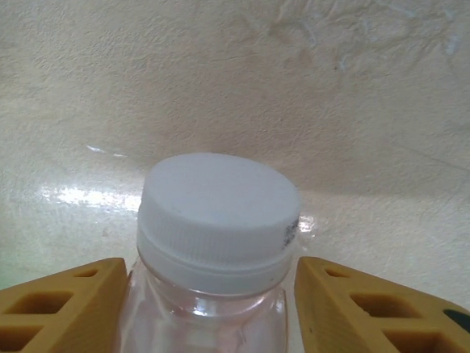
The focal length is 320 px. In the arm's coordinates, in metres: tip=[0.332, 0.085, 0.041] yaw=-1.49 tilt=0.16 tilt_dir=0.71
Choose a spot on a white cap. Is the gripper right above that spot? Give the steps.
White cap: pixel (217, 213)
Going straight down, the gripper lands at: (219, 218)
Offset right in the picture ~ 0.002 m
Offset up in the picture ~ 0.025 m
Picture right, in the arm's axes = (cos(yaw), sin(yaw)) = (cos(-1.49), sin(-1.49)) = (0.081, -0.997)
Picture up, in the arm's axes = (-sin(yaw), cos(yaw)) = (0.997, 0.081)
Move = offset right * picture right + offset up * picture up = 0.002 * (0.081, -0.997) + 0.025 * (0.997, 0.081) = (0.025, 0.000) m
Target = tip + move = (0.332, 0.085) + (0.025, 0.000) = (0.357, 0.085) m
Distance to move = sqrt(0.025**2 + 0.000**2) = 0.025 m
Lined up (within 0.02 m)? 0.025 >= 0.02, so no
